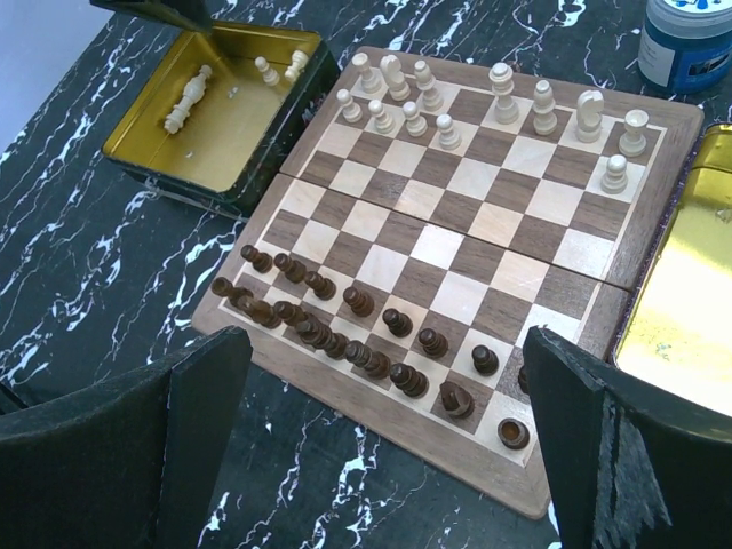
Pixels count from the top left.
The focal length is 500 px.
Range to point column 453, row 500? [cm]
30.1
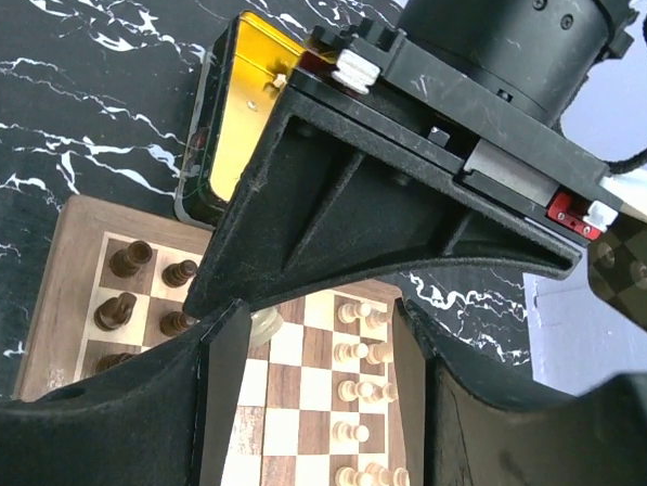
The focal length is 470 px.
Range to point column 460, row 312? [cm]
53.3
